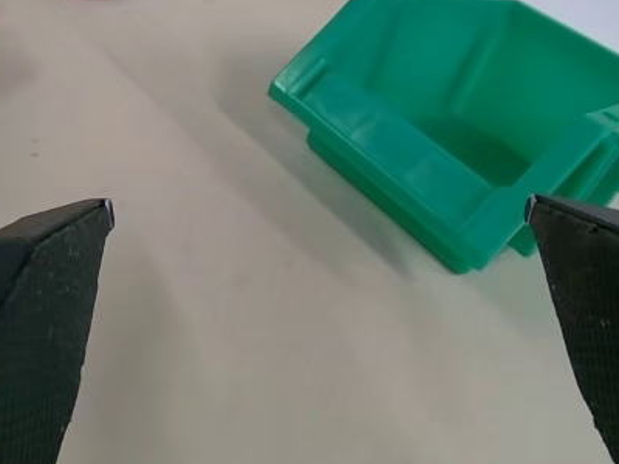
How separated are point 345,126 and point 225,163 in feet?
0.174

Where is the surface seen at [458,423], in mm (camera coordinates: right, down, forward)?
(43, 55, 182)

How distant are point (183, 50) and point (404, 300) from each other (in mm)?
183

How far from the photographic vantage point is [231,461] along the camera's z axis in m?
0.153

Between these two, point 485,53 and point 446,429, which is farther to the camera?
point 485,53

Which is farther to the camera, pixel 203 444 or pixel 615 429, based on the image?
pixel 203 444

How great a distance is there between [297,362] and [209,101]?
15.0 centimetres

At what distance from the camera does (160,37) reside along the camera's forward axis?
1.045 ft

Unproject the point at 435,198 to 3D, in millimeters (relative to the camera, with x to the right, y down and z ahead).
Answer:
(47, -13, 228)

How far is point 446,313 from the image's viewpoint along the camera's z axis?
0.226m

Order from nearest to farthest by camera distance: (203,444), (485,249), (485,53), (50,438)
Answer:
(50,438)
(203,444)
(485,249)
(485,53)

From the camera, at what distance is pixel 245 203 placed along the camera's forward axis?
9.41 inches

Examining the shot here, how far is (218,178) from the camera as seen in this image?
0.244 metres

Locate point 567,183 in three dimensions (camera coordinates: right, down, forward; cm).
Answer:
(9.4, -1.8, 22.4)

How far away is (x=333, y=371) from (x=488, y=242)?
73 millimetres

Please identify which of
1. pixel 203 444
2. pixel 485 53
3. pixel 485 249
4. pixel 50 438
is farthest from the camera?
pixel 485 53

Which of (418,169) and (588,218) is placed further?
(418,169)

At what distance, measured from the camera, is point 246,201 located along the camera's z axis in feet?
0.785

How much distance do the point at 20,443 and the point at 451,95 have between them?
32.8 cm

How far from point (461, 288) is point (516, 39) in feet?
0.590

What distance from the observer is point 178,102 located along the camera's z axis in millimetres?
275

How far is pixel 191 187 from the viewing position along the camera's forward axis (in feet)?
0.765

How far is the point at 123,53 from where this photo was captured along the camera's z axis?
0.290m
